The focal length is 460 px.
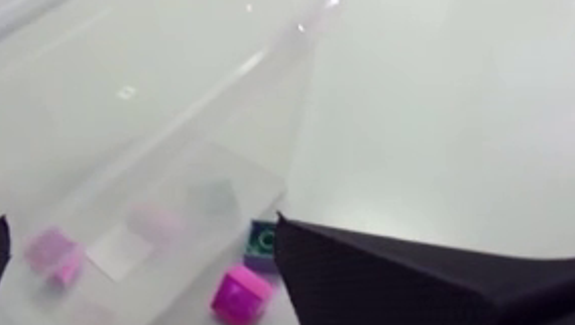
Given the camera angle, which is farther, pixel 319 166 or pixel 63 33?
pixel 319 166

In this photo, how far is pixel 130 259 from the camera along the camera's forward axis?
0.22 m

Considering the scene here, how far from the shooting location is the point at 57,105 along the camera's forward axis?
31.3 centimetres

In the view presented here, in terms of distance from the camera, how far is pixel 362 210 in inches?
14.88

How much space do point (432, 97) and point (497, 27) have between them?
0.740 ft

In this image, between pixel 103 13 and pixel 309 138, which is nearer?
pixel 103 13

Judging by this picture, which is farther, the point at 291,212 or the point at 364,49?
the point at 364,49

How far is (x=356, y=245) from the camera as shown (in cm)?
8.7

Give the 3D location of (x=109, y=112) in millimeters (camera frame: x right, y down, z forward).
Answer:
(-151, -43, 368)

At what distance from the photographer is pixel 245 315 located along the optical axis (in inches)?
11.48

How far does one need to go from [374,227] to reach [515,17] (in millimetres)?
468

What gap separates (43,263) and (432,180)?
0.34 metres

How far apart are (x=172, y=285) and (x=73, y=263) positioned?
0.14 metres

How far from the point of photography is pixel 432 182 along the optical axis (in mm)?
401

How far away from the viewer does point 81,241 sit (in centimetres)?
15.7

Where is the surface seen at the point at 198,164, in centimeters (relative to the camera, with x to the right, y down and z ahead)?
(-4.5, 0.1, 23.1)

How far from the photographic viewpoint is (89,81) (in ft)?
1.09

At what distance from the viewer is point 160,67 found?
396 millimetres

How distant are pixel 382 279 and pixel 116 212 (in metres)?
0.12

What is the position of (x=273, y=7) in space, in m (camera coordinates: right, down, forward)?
(-0.007, -0.107, 0.307)

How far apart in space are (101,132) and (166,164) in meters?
0.23

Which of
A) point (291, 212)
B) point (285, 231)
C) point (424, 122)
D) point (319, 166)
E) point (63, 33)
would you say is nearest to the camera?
point (285, 231)

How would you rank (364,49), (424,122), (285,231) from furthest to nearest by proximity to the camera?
(364,49)
(424,122)
(285,231)
